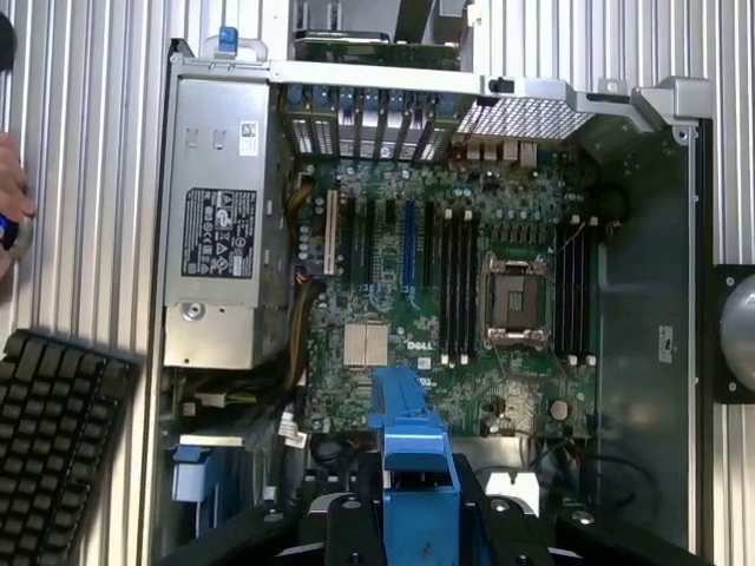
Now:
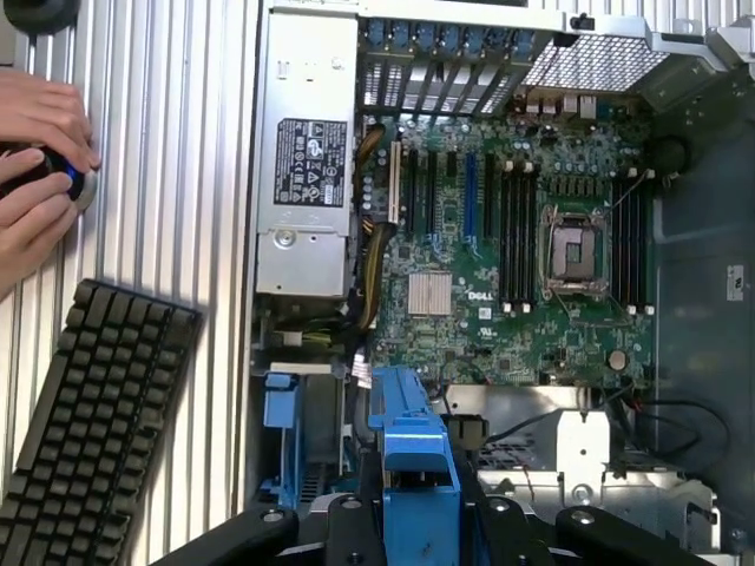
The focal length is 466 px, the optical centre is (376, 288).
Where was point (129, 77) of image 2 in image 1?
[66, 122]
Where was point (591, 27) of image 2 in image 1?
[511, 90]
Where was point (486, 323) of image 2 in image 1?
[425, 373]
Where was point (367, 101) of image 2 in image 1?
[303, 150]
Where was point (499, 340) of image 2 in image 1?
[439, 390]
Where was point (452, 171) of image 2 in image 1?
[391, 218]
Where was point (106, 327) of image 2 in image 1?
[37, 380]
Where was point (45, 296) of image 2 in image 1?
out of view
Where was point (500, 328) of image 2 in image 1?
[440, 378]
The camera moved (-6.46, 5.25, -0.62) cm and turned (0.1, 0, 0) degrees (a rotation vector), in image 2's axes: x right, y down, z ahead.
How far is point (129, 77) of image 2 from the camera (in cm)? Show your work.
Same point in image 1: (66, 122)
Lens distortion: small
Corrected for the turn = (66, 122) rotated by (-0.1, 0, 0) degrees = (66, 123)
Shift in x = 66 − 129 = -63 px
Pixels from centre = 66 − 376 = -310 px
Depth = (focal length × move right − pixels from centre × move ahead) / shift = (466 × (-6.46) − (-310) × (-0.62)) / (-63) = (-3010.36 − 192.2) / (-63) = -3202.56 / (-63) = 50.8 cm
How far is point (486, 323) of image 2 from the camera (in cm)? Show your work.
Same point in image 1: (425, 373)
Lens distortion: small
Corrected for the turn = (425, 373) rotated by (-0.1, 0, 0) degrees = (425, 374)
Shift in x = 425 − 486 = -61 px
Pixels from centre = 425 − 376 = 49 px
Depth = (focal length × move right − pixels from centre × move ahead) / shift = (466 × (-6.46) − 49 × (-0.62)) / (-61) = (-3010.36 − (-30.38)) / (-61) = -2979.98 / (-61) = 48.9 cm
